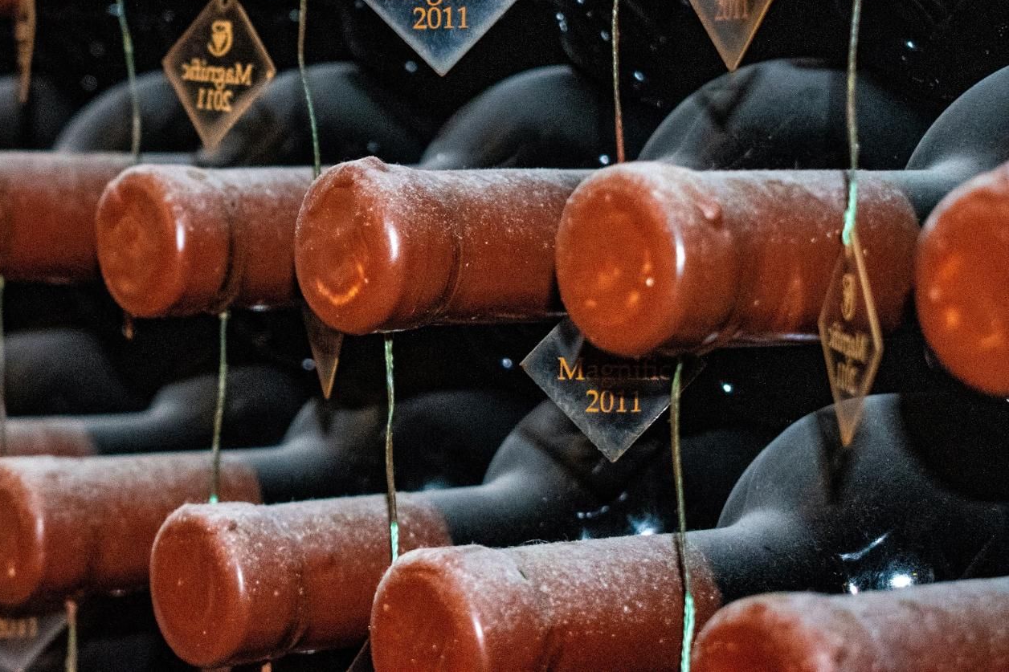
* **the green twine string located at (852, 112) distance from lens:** 53.4 centimeters.
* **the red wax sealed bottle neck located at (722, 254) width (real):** 2.8 centimeters.
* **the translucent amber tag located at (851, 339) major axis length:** 3.5 centimeters.
